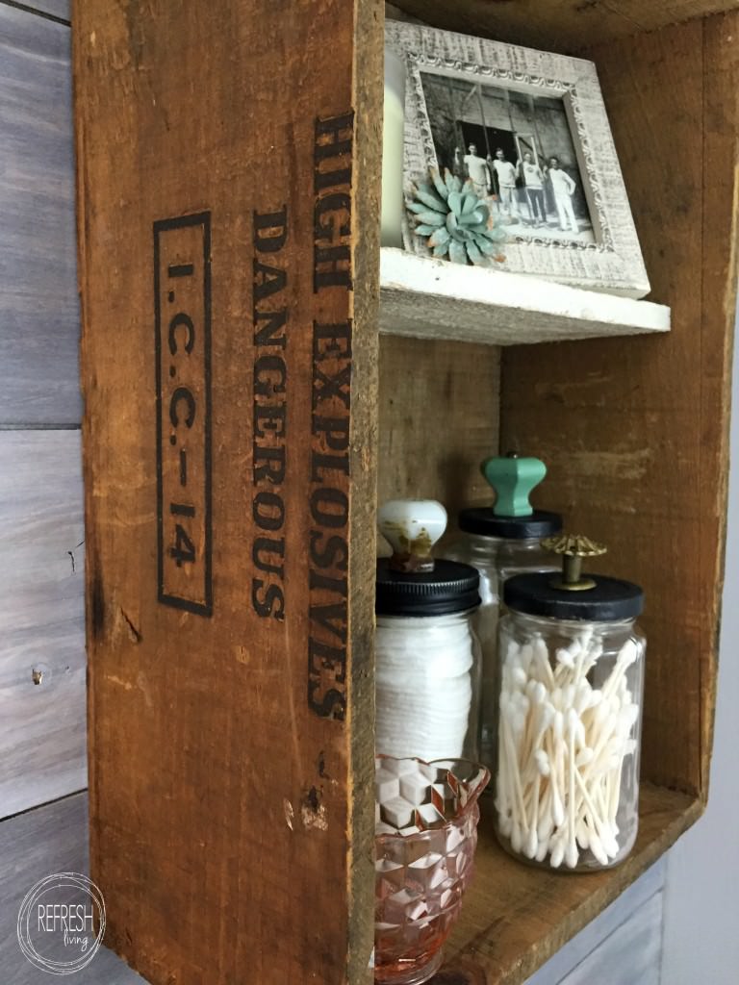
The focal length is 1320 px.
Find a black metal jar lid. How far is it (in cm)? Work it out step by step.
Location: (573, 588)
Edges: (505, 581), (644, 596)
Span in the image = √((644 − 505)² + (596 − 581)²) = 140 px
True span ≈ 7.3 cm
Depth = focal length × true span / span in the image = 1320 × 7.3 / 140 = 68.8 cm
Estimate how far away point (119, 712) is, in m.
0.604
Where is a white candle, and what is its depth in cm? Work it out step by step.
Location: (393, 153)
Edges: (391, 245), (394, 54)
Span in the image = √((394 − 391)² + (245 − 54)²) = 191 px
True span ≈ 9.1 cm
Depth = focal length × true span / span in the image = 1320 × 9.1 / 191 = 62.9 cm
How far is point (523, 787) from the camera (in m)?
0.694
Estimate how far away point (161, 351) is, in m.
0.569
